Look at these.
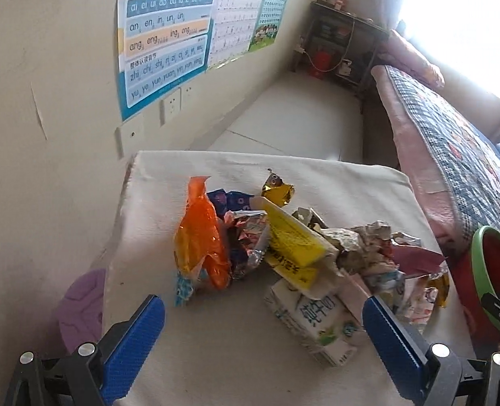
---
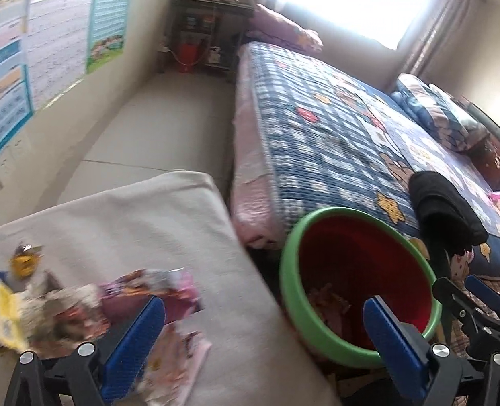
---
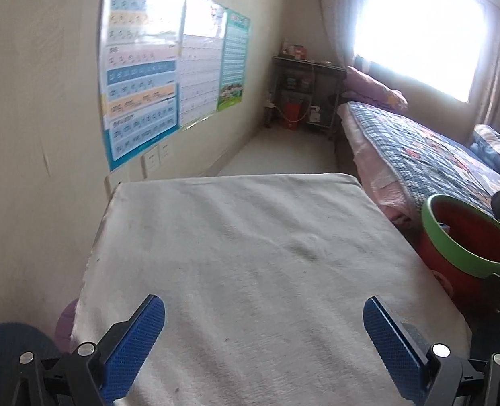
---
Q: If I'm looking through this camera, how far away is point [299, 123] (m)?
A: 2.379 metres.
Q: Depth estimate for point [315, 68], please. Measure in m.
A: 2.112 metres.
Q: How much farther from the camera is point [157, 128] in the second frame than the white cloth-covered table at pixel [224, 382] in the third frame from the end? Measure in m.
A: 1.096 metres.
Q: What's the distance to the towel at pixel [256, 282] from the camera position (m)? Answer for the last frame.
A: 0.302 metres.
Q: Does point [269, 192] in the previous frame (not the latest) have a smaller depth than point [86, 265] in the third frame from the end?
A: Yes.
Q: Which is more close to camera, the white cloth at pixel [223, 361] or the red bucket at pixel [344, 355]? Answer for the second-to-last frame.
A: The red bucket.
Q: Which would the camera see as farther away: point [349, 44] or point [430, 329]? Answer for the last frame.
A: Point [349, 44].
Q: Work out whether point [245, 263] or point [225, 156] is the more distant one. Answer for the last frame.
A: Point [225, 156].
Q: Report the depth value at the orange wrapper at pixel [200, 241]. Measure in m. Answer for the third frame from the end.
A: 0.222 metres.
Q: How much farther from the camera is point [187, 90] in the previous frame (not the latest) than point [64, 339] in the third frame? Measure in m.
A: 1.334 metres.
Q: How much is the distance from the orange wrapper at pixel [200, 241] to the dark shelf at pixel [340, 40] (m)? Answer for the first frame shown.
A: 2.416 metres.
